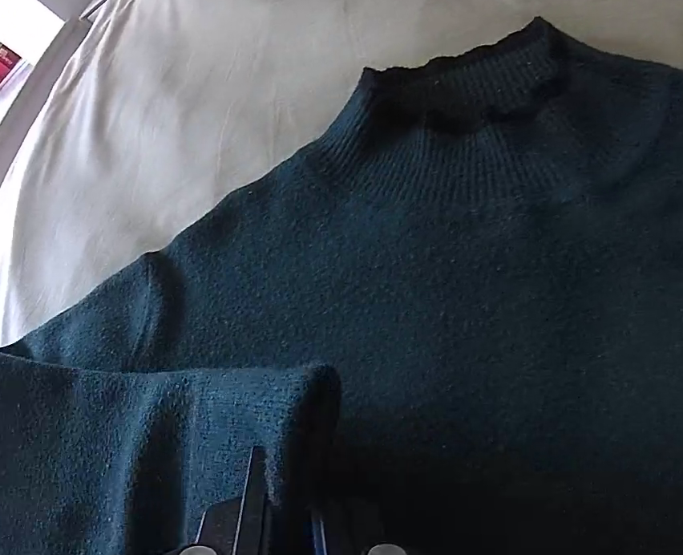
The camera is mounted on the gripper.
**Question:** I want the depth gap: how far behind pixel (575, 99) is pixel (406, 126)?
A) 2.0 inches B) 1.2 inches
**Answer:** B

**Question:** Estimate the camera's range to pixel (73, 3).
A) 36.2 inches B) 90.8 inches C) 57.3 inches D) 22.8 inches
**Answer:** C

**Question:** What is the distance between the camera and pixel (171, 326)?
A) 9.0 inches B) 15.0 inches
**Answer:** A

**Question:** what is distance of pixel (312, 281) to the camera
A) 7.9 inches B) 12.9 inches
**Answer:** A

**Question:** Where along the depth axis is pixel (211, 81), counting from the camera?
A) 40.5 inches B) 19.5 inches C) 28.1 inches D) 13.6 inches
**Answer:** D

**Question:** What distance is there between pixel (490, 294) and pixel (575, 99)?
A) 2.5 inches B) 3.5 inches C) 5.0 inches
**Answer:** B

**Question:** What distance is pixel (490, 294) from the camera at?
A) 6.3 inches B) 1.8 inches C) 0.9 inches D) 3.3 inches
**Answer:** A

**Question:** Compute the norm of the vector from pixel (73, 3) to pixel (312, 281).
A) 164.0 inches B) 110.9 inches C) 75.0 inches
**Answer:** C

